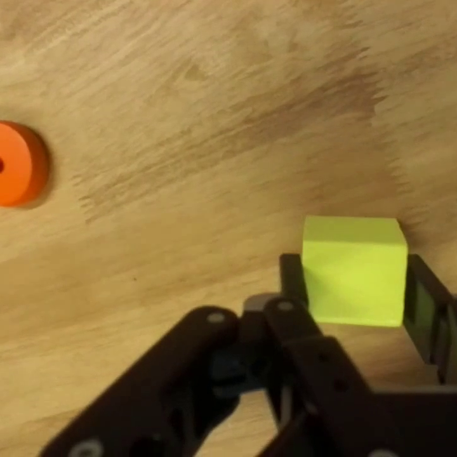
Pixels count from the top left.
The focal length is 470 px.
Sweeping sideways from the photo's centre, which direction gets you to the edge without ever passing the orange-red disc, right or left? right
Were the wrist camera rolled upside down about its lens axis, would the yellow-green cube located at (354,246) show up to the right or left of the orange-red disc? left
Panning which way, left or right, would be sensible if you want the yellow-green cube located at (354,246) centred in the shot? right
